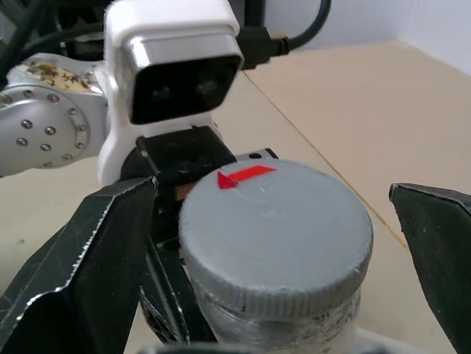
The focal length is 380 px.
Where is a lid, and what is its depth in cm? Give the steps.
Position in the image: (275, 236)
Endpoints: (182, 240), (372, 240)
Span in pixels = 372 - 182 = 190 px
Physical span ~ 4.6 cm
Distance from the camera = focal length * physical span / span in pixels = 380 * 4.6 / 190 = 9.2 cm
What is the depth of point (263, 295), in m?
0.076
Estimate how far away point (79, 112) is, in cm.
21.1
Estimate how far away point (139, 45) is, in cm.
12.7
